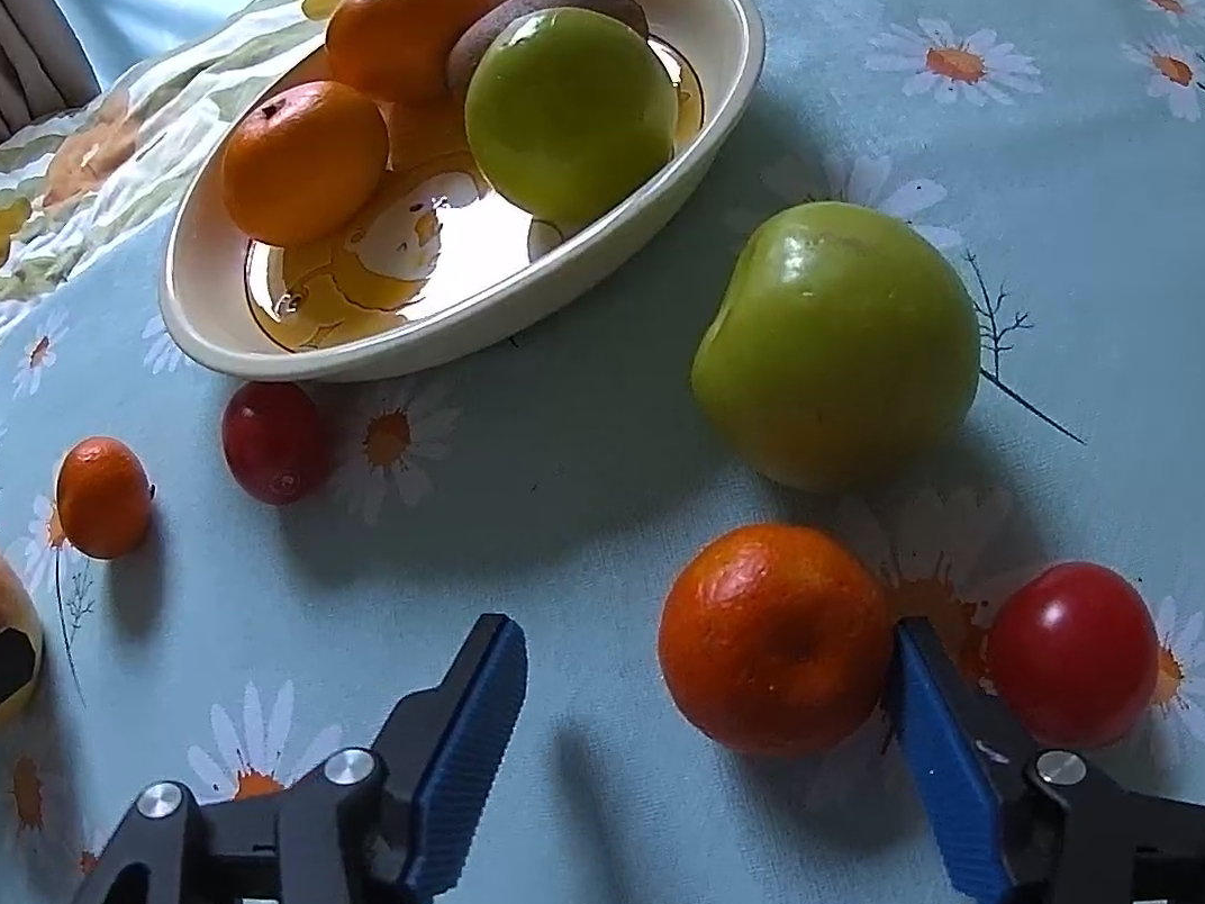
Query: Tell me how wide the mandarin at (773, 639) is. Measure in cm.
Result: Approximately 3.7 centimeters.
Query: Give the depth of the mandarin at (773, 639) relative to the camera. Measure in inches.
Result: Approximately 3.9 inches.
